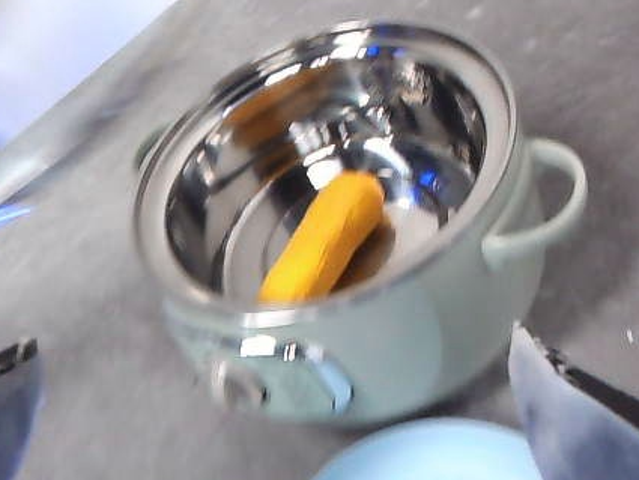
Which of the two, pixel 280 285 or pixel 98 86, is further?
pixel 98 86

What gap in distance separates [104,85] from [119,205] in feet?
0.779

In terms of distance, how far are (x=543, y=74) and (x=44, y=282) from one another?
48.3cm

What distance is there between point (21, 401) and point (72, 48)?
1467 mm

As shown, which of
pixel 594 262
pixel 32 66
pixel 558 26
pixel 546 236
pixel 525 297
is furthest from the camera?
pixel 32 66

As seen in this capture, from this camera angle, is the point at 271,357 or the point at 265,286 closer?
the point at 271,357

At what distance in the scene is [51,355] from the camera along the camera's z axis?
0.561 metres

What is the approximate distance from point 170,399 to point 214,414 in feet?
0.134

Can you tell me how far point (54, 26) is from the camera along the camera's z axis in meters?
1.388

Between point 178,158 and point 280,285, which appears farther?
point 178,158

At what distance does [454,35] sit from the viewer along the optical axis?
1.356 feet

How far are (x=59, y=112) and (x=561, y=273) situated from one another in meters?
0.630

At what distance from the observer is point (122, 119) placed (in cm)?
76.4

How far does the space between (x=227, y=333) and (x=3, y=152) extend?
22.77 inches

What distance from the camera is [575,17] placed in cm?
61.5

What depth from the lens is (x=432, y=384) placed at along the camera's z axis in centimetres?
38.7

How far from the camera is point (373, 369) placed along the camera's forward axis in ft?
1.189

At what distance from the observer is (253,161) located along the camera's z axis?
0.492 meters

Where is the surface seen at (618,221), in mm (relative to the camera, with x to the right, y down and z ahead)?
(200, -12, 469)

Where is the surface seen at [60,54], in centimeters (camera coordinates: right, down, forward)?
(-55.4, -39.7, 142.4)

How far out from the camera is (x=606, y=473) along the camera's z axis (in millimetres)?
105

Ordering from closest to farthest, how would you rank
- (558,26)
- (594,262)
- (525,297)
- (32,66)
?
(525,297) < (594,262) < (558,26) < (32,66)

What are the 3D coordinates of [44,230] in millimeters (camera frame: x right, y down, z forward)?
(-279, -9, 676)
